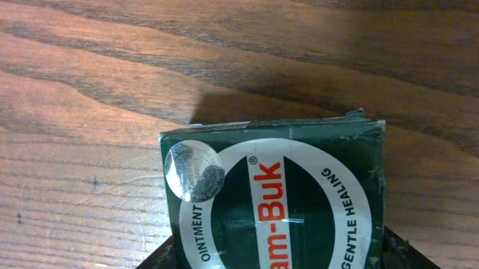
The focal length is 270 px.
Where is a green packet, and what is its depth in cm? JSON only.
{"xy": [276, 185], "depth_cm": 7.2}
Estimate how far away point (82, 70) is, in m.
0.10
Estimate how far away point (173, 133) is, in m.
0.07
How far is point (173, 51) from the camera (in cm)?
9.4
